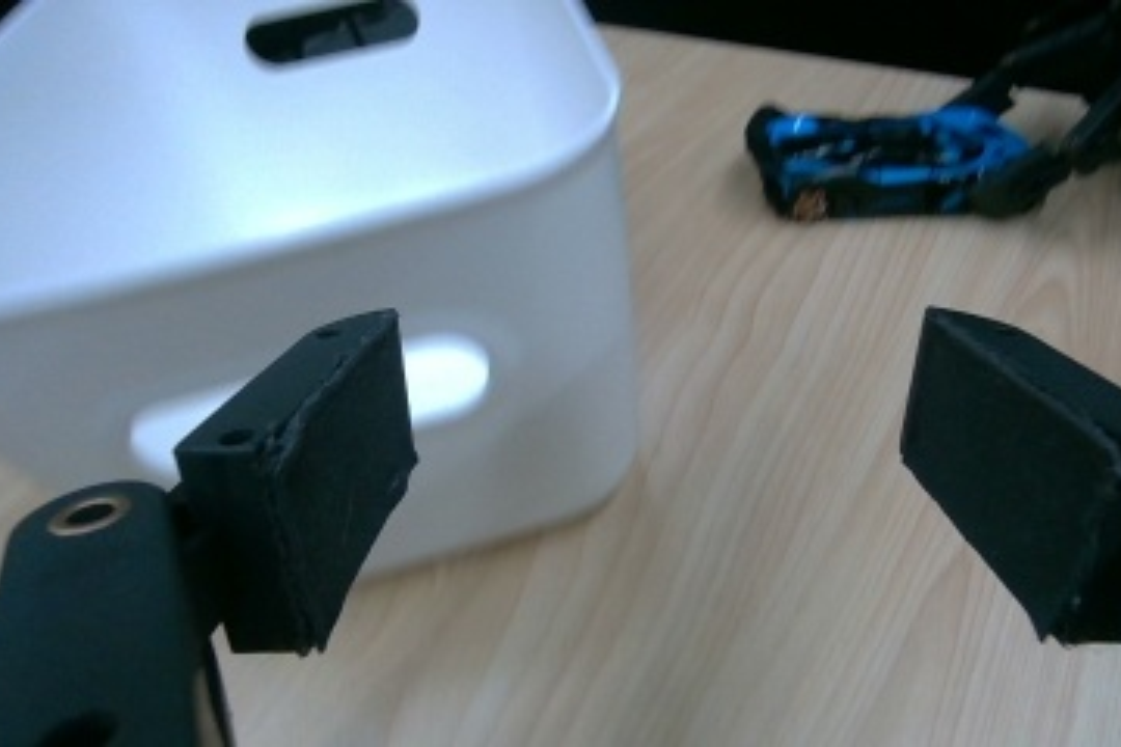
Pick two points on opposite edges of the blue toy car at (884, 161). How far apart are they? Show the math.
Actual size: about 12.3 cm
Edge pixels: (758, 163), (1014, 159)
Apparent size = sqrt((1014 - 758)^2 + (163 - 159)^2) = 256 px
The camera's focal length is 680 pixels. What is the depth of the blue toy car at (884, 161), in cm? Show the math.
Distance = focal length * actual size / apparent size = 680 * 12.3 / 256 = 32.7 cm
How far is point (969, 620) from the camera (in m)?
0.207
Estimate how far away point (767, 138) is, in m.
0.345
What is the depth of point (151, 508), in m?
0.064
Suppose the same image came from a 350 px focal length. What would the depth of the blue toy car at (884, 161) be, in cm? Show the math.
Distance = focal length * actual size / apparent size = 350 * 12.3 / 256 = 16.8 cm
